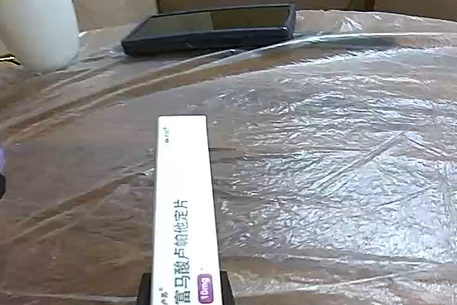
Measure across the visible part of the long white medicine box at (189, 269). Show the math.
True size ≈ 2.0 cm
Edge pixels: (151, 269), (220, 269)
Size in pixels = 220 - 151 = 69 px
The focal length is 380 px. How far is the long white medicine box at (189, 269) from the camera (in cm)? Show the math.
Depth = focal length · true size / size in pixels = 380 · 2.0 / 69 = 11.0 cm
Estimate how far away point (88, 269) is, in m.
0.217
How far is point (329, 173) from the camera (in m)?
0.216
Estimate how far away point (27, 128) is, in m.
0.339
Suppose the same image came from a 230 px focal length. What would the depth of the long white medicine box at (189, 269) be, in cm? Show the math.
Depth = focal length · true size / size in pixels = 230 · 2.0 / 69 = 6.7 cm
